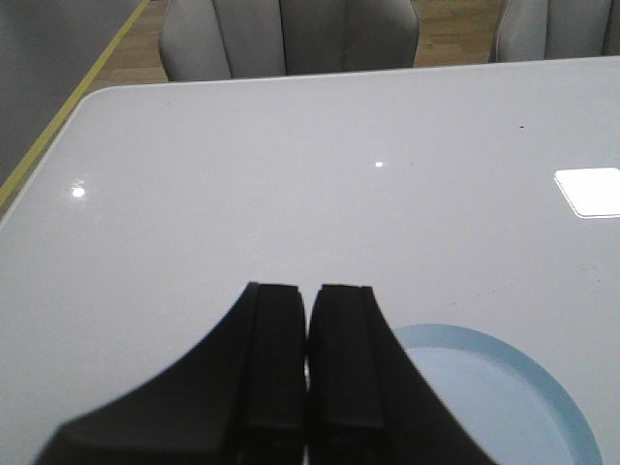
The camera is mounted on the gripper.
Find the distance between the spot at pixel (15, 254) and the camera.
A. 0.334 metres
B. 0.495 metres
B. 0.495 metres
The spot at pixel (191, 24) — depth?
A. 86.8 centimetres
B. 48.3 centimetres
A. 86.8 centimetres
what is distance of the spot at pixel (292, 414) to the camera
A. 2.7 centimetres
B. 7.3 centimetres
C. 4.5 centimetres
B. 7.3 centimetres
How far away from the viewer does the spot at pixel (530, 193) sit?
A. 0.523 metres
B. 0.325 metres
A. 0.523 metres
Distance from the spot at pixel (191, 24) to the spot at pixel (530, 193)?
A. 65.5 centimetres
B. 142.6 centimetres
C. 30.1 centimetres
A. 65.5 centimetres
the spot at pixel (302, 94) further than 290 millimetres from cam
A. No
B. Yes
B. Yes
